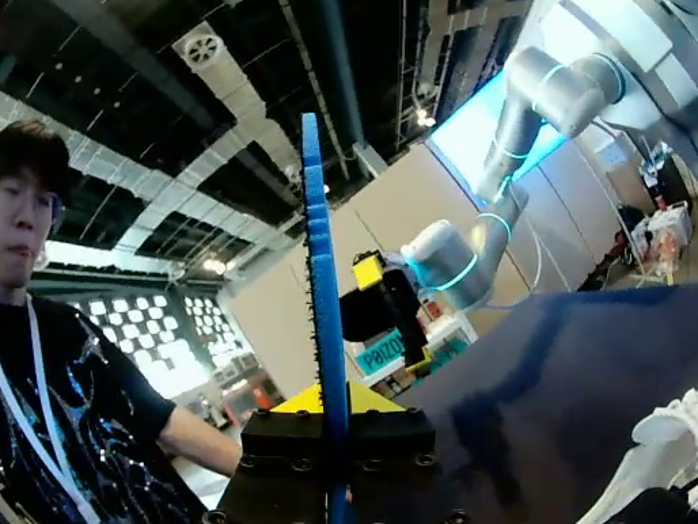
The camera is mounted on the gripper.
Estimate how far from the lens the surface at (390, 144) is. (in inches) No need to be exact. About 294 inches
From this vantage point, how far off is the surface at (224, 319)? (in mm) About 7637 millimeters
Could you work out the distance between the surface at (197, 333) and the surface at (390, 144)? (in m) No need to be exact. About 7.45 meters
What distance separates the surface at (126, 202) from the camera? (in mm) About 4182 millimeters
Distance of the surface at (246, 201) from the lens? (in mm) About 6454 millimeters
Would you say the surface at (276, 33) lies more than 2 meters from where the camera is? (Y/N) Y
